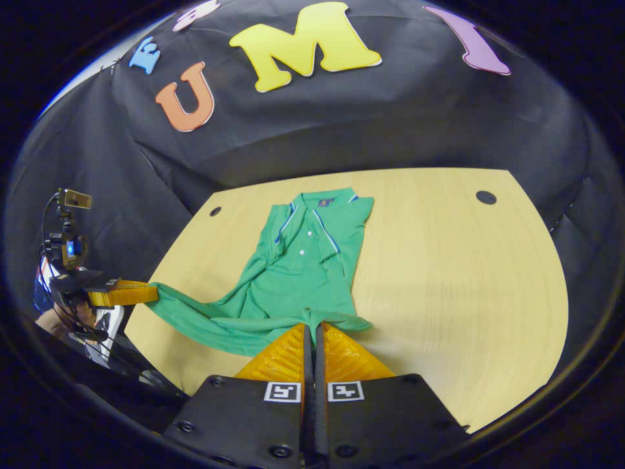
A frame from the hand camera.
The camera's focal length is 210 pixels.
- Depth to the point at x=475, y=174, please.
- 16.7 inches from the camera.
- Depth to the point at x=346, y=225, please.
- 16.9 inches from the camera.
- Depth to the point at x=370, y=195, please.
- 19.7 inches from the camera.
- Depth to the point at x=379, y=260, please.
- 13.6 inches from the camera.
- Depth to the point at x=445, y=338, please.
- 8.2 inches from the camera.
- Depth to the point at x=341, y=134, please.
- 20.4 inches from the camera.
